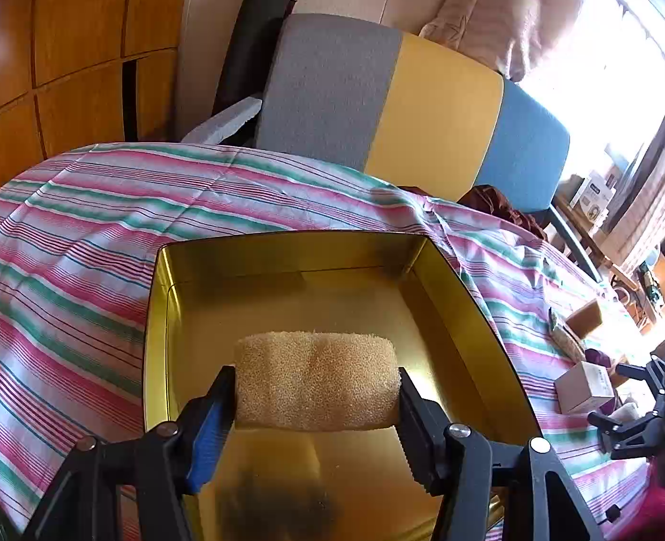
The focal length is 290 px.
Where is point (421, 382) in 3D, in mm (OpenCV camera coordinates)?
(82, 100, 244)

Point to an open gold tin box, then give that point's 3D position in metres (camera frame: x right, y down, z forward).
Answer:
(457,304), at (0.127, 0.032, 0.276)

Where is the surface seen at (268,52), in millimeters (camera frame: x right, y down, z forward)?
(-202, -759, 786)

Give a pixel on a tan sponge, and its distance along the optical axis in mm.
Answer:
[317,380], 96 mm

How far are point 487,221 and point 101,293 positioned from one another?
643 millimetres

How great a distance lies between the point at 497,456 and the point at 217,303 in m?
0.244

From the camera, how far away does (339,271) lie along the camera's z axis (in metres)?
0.316

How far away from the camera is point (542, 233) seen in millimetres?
623

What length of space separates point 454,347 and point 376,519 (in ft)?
0.610

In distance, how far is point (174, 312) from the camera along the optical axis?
23.0cm

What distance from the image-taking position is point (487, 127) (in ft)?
2.655

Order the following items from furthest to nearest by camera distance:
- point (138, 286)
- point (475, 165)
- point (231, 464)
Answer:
point (475, 165)
point (138, 286)
point (231, 464)

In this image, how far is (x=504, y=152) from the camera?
2.766ft

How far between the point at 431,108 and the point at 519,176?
0.409 meters

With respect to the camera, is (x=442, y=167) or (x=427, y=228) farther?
(x=442, y=167)

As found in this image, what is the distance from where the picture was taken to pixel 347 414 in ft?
0.298

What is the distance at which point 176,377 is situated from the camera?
0.192 metres

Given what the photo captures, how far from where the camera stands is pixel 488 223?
53.5 cm

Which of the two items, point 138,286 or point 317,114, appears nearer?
point 138,286
